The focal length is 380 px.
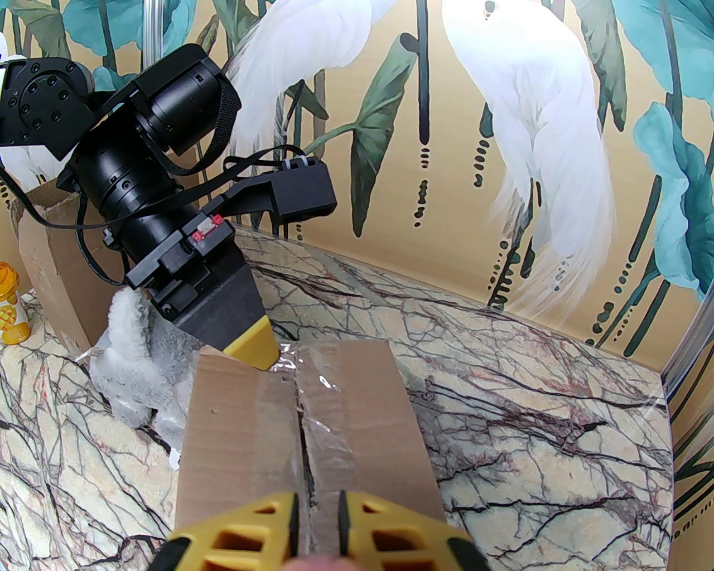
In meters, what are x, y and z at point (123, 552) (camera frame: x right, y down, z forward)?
(-0.184, 0.245, 0.238)

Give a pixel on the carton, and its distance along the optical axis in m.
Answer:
[49, 279], 0.329 m

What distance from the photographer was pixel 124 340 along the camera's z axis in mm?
276

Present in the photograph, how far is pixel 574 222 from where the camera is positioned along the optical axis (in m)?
0.45

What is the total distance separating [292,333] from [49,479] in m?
0.37

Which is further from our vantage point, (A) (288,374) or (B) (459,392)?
(B) (459,392)

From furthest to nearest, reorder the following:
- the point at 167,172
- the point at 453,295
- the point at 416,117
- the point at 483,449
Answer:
the point at 453,295, the point at 416,117, the point at 483,449, the point at 167,172

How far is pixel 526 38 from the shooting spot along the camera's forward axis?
0.35m

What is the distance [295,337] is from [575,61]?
1.826 feet

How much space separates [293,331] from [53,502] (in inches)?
15.26

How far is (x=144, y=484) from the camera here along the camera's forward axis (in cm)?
30.5

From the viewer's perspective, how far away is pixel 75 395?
382 millimetres

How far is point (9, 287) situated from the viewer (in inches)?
15.67

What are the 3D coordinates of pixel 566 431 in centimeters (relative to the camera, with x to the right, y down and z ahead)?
(30.6, 17.8, 36.0)

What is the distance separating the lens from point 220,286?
220 millimetres

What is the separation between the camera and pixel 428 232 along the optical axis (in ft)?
1.94

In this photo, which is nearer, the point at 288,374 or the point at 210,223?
the point at 210,223

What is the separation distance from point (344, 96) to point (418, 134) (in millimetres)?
135
